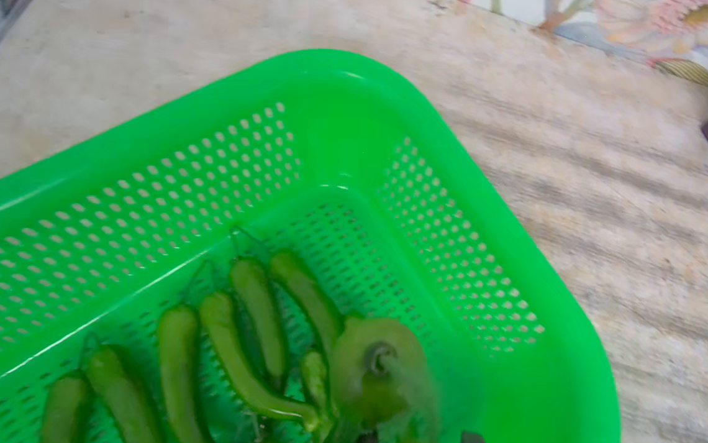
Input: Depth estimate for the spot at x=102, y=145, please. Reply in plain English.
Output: In camera coordinates, the spot at x=102, y=145 has a depth of 220 mm.
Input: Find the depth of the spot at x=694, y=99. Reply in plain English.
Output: From the lens, the spot at x=694, y=99 is about 349 mm away.
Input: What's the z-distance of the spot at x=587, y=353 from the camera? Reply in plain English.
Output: In camera coordinates, the spot at x=587, y=353 has a depth of 189 mm.
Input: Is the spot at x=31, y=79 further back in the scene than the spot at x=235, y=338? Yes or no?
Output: Yes.
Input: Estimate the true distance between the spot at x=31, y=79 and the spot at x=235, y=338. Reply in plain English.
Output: Going straight from the spot at x=31, y=79 to the spot at x=235, y=338 covers 245 mm.
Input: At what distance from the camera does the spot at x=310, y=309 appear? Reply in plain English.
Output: Measured from the camera, the spot at x=310, y=309 is 259 mm away.
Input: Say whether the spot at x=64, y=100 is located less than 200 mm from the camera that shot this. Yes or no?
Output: No.
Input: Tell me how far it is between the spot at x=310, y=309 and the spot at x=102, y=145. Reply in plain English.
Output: Straight-line distance, the spot at x=310, y=309 to the spot at x=102, y=145: 130 mm.
